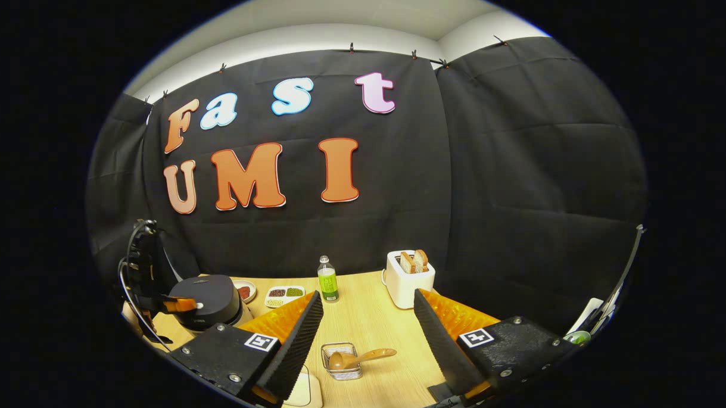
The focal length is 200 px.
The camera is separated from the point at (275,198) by 30.3 inches.
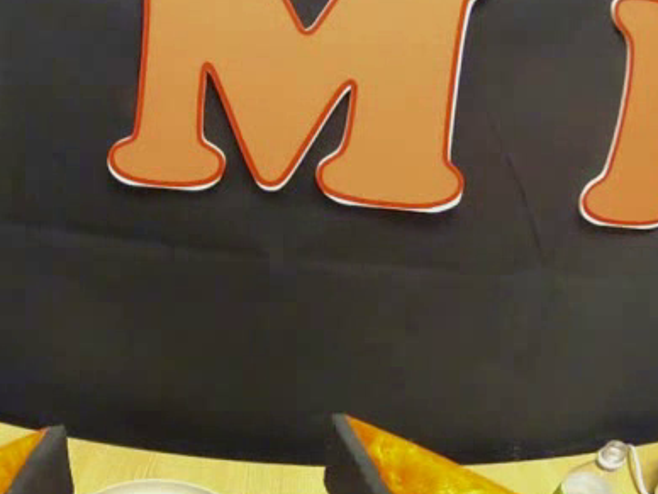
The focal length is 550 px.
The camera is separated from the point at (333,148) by 21.2 inches.
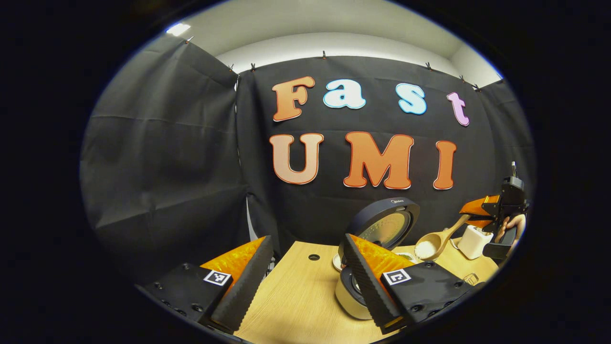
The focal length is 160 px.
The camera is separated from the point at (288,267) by 23.0 inches.
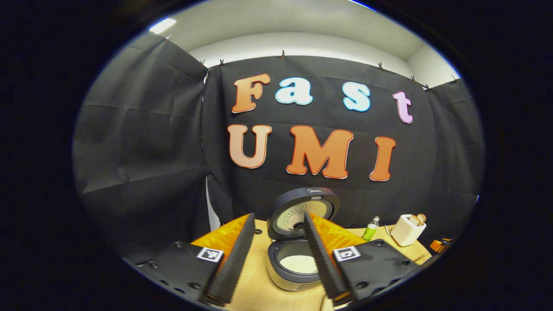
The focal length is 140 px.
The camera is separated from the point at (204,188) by 39.9 inches.
